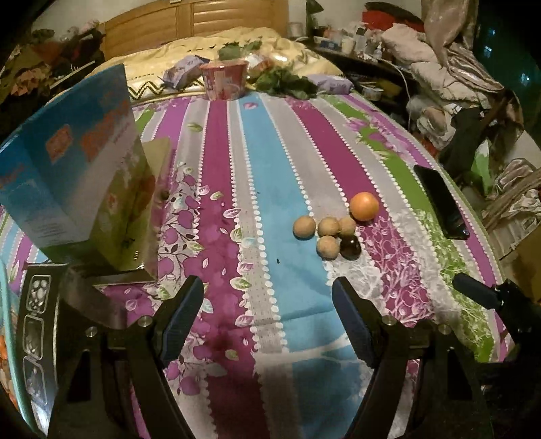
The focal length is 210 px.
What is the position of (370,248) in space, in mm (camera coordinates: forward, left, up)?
(228, -121, -28)

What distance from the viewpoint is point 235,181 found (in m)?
0.28

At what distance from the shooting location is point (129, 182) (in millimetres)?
192

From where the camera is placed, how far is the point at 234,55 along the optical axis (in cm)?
54.3

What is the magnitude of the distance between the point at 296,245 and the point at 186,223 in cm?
12.5

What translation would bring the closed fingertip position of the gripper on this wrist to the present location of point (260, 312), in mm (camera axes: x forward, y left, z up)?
(51, 9, -46)

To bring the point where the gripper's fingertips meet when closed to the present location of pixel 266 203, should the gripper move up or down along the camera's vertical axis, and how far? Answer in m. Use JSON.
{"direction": "up", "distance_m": 0.062}

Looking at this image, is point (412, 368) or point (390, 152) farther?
point (390, 152)

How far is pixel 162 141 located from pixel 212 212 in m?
0.17

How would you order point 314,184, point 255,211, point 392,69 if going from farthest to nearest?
point 392,69 → point 314,184 → point 255,211

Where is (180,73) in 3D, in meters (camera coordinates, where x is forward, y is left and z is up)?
(0.443, 0.260, 0.443)

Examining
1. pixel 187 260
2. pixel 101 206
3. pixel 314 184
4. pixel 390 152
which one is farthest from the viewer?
pixel 390 152

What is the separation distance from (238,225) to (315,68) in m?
0.66

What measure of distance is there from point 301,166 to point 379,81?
4.055 feet

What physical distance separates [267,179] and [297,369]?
0.23 metres

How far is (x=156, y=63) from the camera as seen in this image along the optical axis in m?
0.58

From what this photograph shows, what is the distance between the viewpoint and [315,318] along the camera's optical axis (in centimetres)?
18.0

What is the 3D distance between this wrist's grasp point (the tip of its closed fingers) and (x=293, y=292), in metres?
0.07

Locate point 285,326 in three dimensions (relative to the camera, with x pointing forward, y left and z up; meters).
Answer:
(0.175, -0.014, -0.093)

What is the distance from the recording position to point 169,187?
25.1cm

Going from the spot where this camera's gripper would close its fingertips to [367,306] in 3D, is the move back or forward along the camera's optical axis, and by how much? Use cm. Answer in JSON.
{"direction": "back", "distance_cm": 4.7}

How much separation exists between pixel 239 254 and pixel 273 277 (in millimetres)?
43

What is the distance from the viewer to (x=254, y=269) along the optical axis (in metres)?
0.21

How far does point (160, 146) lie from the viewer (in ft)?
0.93

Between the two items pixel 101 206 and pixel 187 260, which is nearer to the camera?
pixel 101 206

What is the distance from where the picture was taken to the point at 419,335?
0.06 metres
